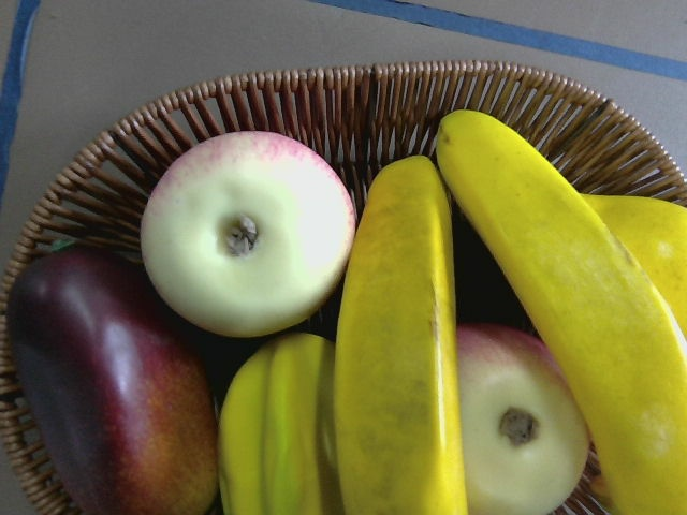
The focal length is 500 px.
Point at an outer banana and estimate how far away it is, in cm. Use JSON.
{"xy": [607, 324], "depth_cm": 15.7}
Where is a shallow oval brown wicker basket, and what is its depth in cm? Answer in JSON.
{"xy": [366, 117], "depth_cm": 21.6}
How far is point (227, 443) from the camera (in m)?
0.184
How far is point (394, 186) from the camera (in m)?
0.193
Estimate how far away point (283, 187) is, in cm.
16.8
